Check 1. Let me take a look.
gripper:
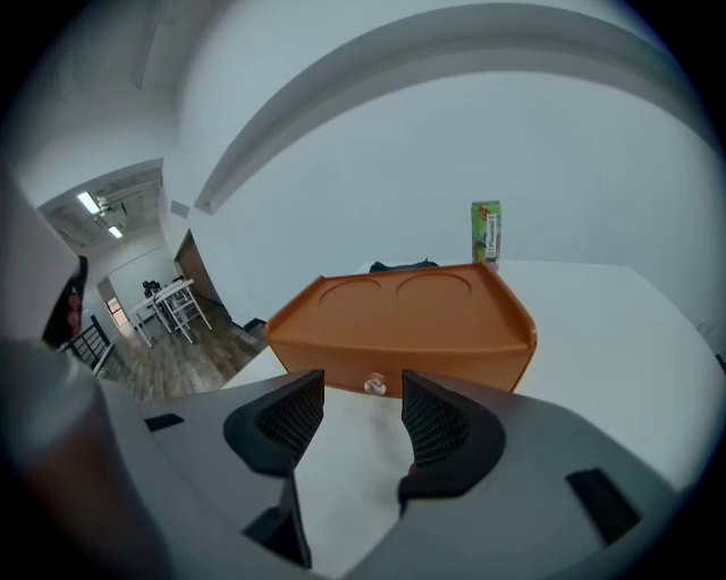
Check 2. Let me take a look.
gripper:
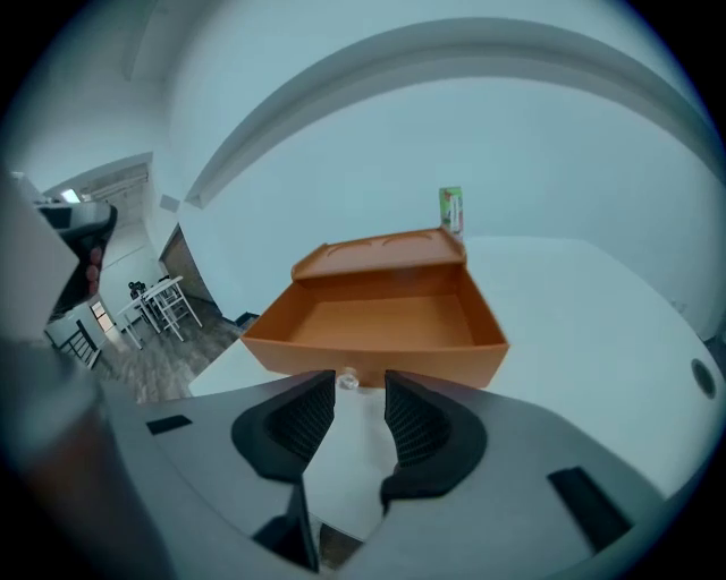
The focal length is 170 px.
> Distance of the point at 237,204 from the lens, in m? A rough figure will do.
1.04 m
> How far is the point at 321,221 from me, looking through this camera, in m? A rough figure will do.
0.84 m
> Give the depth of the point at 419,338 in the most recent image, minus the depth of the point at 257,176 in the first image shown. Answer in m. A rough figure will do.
-0.63 m
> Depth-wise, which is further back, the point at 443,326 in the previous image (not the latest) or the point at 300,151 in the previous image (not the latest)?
the point at 300,151 in the previous image (not the latest)
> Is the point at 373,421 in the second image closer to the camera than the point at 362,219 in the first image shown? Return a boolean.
true
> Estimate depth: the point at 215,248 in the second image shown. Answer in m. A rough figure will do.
1.48 m
